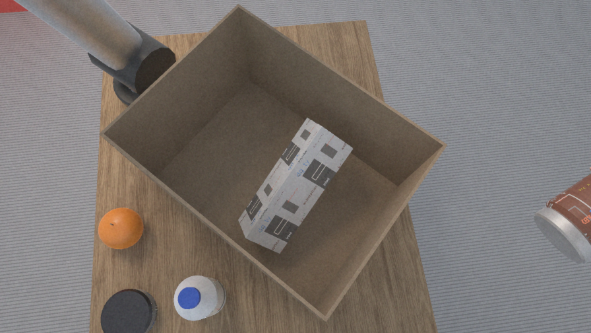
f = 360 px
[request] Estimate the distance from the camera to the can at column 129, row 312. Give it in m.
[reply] 0.609
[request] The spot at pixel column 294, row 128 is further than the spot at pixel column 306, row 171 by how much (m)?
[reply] 0.171
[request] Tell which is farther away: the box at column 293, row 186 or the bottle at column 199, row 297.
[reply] box
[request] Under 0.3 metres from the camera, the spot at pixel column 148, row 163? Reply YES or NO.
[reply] NO
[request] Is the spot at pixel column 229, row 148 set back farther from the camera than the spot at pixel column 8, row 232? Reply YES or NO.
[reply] NO
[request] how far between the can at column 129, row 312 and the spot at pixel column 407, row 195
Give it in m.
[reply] 0.491
